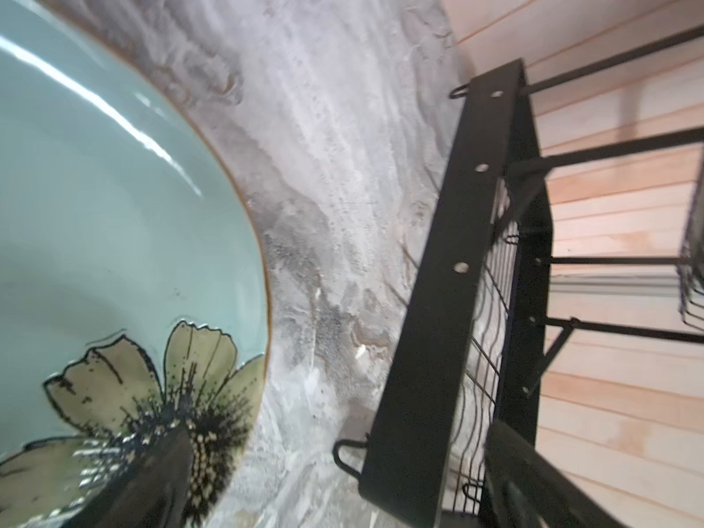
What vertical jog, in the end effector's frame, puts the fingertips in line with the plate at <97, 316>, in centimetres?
Up 2.6 centimetres.
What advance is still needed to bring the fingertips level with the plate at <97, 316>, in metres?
About 0.030 metres.
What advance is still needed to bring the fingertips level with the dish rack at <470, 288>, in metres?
About 0.111 metres.
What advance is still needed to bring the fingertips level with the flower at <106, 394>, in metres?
About 0.018 metres.
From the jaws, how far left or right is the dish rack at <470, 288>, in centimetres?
Right 9.2 centimetres.
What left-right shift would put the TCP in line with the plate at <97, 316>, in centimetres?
Left 8.7 centimetres.
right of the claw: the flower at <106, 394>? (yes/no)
No.
